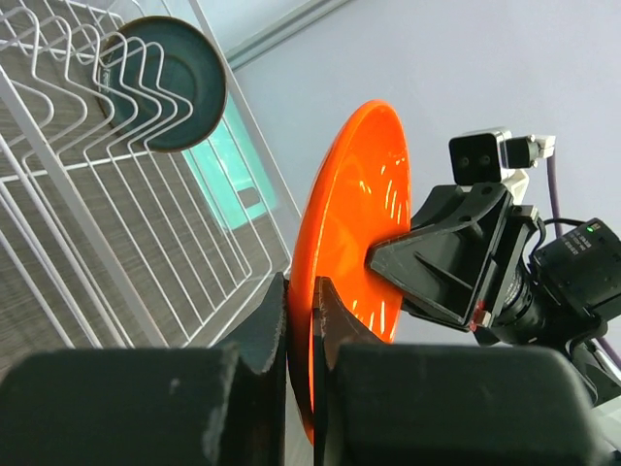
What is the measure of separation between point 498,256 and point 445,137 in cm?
47.8

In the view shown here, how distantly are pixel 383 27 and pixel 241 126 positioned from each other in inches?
12.20

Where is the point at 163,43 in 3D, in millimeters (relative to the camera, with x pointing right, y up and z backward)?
(-158, 205, -403)

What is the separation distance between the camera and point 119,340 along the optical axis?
30.7 centimetres

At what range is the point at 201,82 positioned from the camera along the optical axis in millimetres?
413

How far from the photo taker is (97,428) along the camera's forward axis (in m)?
0.030

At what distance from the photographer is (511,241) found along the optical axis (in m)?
0.254

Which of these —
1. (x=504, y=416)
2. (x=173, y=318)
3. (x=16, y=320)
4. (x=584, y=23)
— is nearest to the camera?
(x=504, y=416)

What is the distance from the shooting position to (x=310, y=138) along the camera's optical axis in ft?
2.435

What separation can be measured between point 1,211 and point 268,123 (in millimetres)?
539

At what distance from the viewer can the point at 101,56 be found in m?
0.392

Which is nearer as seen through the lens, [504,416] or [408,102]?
[504,416]

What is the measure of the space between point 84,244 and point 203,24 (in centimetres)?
29.4

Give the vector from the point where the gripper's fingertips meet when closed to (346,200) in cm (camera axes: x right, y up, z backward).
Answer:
(2.0, 3.5, -3.5)

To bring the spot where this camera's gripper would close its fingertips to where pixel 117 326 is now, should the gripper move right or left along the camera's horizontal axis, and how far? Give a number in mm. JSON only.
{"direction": "left", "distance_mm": 166}

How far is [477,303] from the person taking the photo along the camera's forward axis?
0.237 metres

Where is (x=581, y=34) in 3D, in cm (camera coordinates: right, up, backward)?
(42.1, 31.3, -58.8)

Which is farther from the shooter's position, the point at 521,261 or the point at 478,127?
the point at 478,127

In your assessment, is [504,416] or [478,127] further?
[478,127]

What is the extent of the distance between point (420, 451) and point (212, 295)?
462 millimetres

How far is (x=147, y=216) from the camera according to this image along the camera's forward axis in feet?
1.357

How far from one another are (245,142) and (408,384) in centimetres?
71.4

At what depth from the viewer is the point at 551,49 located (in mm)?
603

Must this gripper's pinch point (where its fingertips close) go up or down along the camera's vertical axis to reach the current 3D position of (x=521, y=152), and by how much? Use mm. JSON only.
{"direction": "up", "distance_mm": 80}

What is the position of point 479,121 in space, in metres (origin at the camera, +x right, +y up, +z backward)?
(0.292, 0.196, -0.657)

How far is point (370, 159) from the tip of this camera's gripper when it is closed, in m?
0.075

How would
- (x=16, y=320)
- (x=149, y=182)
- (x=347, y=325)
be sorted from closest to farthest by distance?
1. (x=347, y=325)
2. (x=16, y=320)
3. (x=149, y=182)
